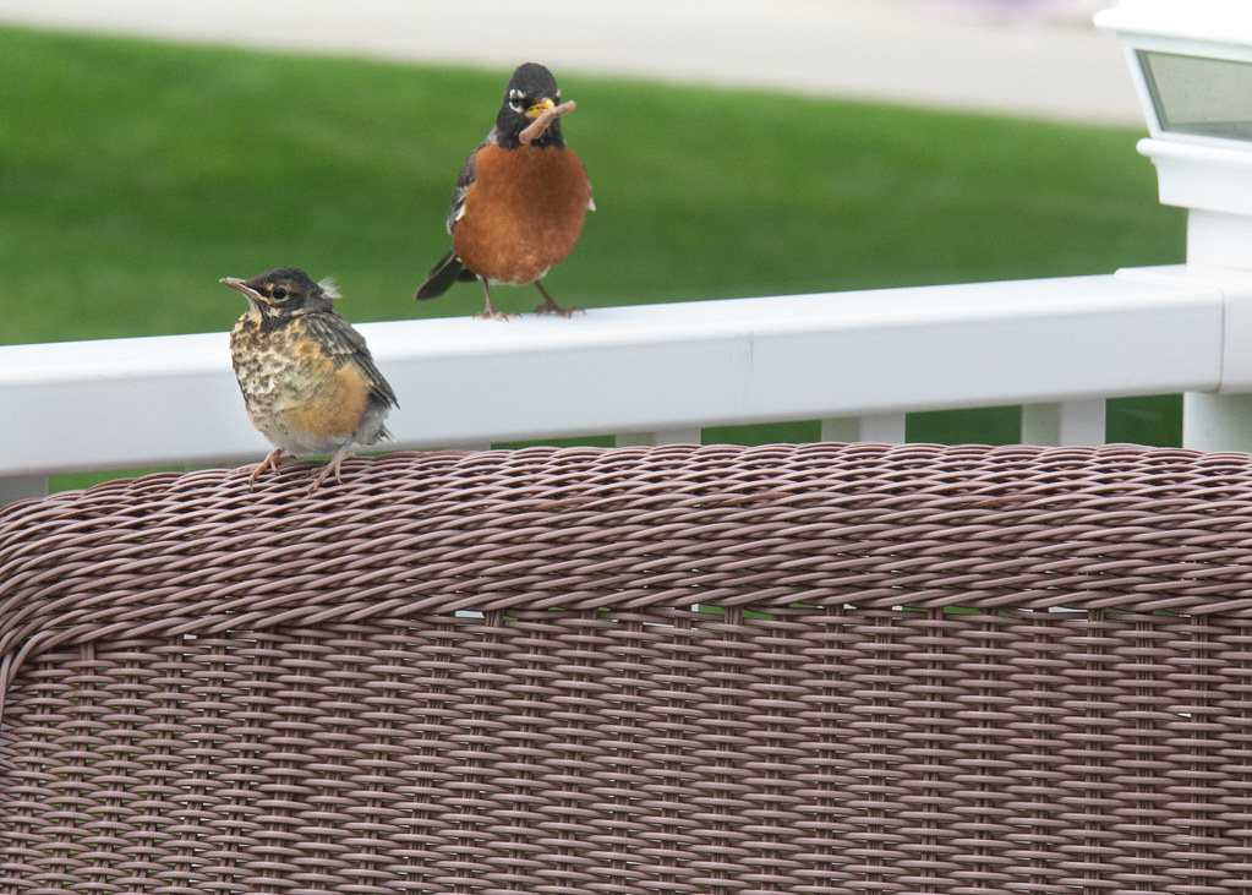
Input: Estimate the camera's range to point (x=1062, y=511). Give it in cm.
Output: 126.1
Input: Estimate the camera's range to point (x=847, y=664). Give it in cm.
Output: 126.8
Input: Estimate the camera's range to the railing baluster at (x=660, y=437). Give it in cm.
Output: 161.4
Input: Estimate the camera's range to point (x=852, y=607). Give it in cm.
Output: 126.8
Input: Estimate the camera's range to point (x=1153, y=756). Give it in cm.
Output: 126.7
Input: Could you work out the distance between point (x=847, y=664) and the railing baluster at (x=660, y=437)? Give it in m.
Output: 0.378
